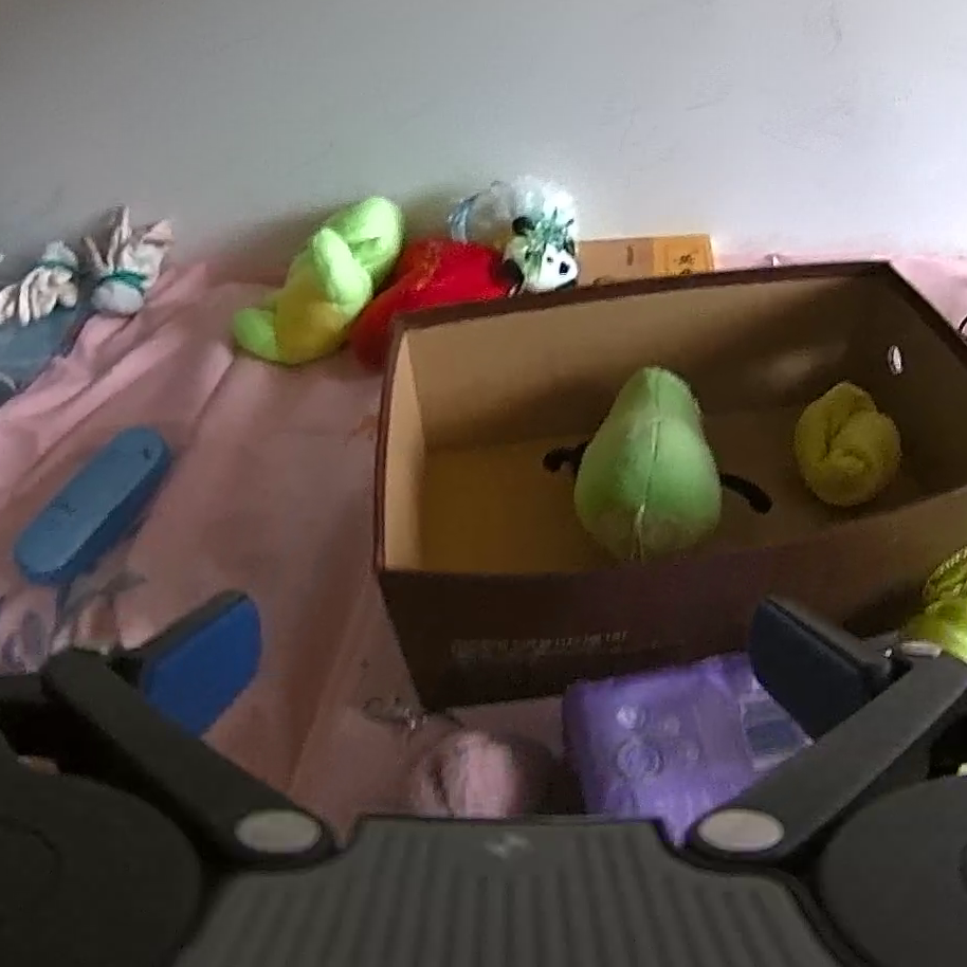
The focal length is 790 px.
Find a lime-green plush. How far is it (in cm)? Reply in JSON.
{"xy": [649, 492], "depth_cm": 38.9}
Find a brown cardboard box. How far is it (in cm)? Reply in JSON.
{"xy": [502, 597], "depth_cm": 30.8}
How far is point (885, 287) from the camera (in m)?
0.470
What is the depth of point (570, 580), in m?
0.298
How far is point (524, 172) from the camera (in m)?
0.713
